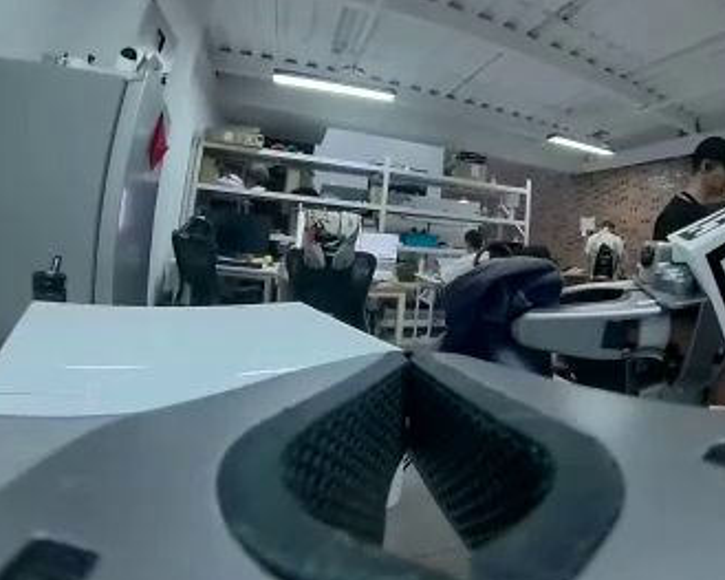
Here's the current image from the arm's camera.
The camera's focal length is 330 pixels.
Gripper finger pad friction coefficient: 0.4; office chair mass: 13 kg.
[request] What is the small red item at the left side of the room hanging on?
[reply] The wall
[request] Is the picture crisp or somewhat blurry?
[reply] Somewhat blurry
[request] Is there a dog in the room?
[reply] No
[request] Need the closer of the point located at (170, 360) and the point at (265, 334) to the camera.
[reply] the point located at (170, 360)
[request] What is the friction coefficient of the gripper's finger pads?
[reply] The finger pads have a friction coefficient of 0.4.
[request] How far does the camera sit from the point at (633, 7)?
[reply] around 129 centimetres
